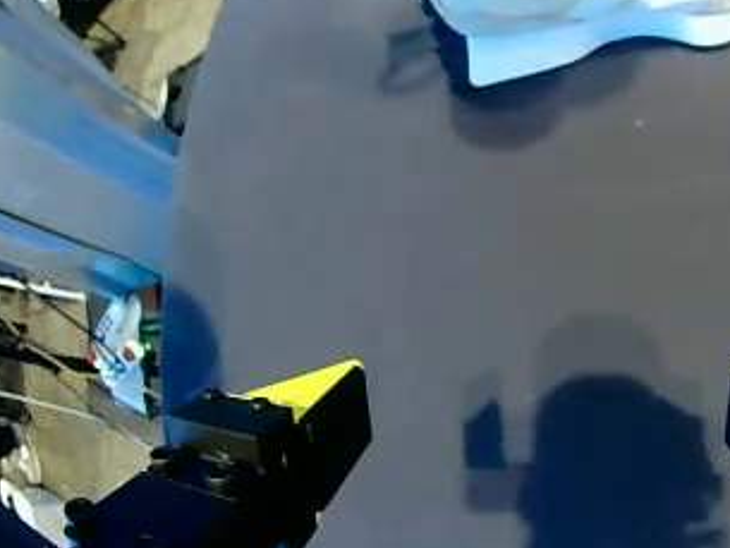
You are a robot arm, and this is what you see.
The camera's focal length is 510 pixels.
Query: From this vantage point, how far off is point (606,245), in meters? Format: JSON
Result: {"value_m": 0.251}
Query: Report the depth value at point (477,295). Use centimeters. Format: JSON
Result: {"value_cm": 28.1}
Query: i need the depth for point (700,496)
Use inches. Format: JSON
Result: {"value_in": 8.2}
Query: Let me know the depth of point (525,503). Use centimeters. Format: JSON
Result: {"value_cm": 25.1}
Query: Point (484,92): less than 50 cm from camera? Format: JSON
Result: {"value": true}
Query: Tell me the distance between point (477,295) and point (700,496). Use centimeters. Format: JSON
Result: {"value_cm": 17.0}
